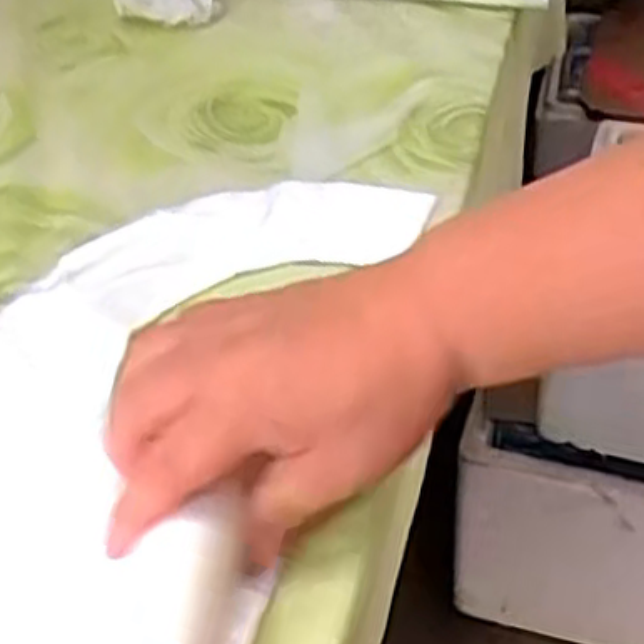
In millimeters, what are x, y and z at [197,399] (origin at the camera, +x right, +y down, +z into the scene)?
(-45, 28, 385)

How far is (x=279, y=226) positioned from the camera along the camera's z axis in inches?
22.02

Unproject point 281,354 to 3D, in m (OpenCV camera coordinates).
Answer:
(-0.014, 0.012, 0.376)

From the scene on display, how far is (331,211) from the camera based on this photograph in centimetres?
57.1

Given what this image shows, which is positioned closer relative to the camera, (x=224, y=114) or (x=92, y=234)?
(x=92, y=234)

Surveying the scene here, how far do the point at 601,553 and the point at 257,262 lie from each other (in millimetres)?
561

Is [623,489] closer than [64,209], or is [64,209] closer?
[64,209]

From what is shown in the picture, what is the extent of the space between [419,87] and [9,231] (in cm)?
25.3

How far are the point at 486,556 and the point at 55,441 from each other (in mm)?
647

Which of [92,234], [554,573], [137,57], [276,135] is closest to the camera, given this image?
[92,234]

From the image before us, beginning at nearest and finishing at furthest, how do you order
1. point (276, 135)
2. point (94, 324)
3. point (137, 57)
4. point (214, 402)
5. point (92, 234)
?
point (214, 402)
point (94, 324)
point (92, 234)
point (276, 135)
point (137, 57)

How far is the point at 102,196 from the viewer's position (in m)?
0.602

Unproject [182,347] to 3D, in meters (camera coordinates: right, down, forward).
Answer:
(-0.053, 0.010, 0.403)

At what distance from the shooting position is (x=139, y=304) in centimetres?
51.8

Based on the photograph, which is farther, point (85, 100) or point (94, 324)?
point (85, 100)

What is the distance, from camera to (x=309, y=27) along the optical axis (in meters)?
0.692

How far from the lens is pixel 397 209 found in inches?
22.50

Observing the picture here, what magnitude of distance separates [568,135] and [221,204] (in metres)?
0.668

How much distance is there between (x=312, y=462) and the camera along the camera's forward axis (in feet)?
1.298

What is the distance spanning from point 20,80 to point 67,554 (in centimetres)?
35.0

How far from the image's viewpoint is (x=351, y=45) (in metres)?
0.683

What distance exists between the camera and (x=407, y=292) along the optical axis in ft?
1.266

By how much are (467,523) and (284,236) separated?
0.523 meters
